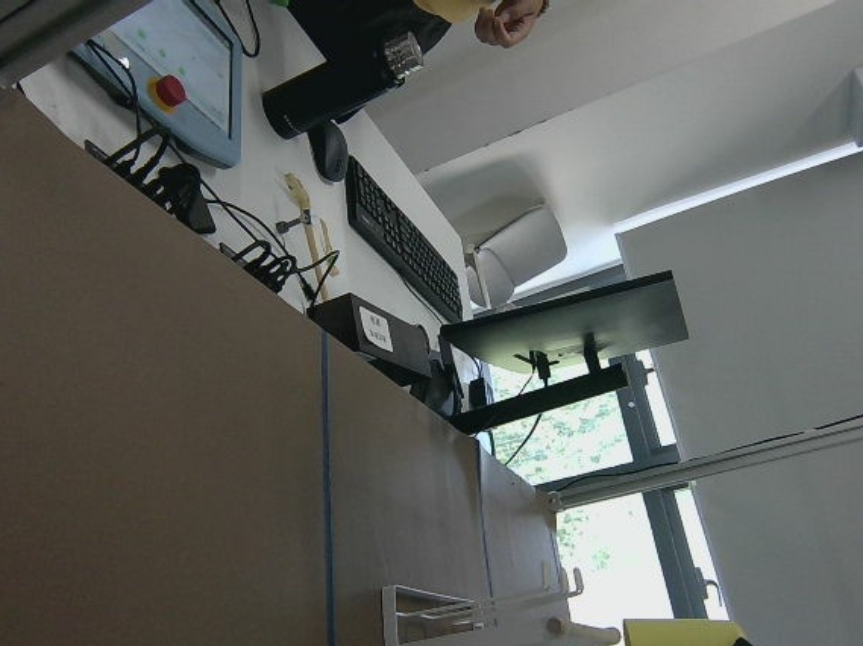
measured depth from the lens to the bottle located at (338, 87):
950 mm
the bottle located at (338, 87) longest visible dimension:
231 mm
